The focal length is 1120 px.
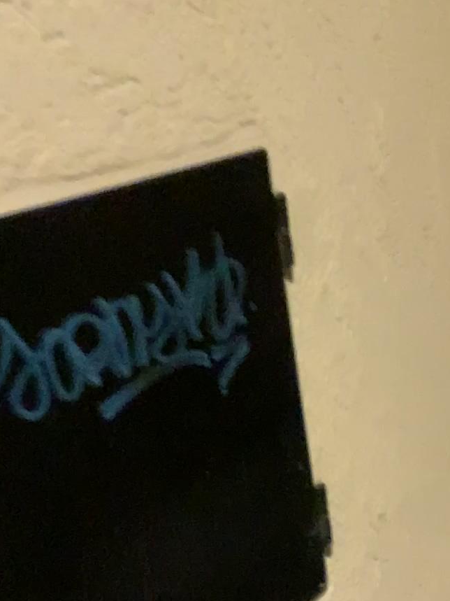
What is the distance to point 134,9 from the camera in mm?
1023

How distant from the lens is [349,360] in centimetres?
134

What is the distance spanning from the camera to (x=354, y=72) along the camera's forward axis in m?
1.35

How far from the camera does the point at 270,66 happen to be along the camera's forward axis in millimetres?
1199

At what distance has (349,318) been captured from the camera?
134 cm

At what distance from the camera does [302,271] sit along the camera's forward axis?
4.11 ft

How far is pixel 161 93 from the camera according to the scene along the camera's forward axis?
1.05 m
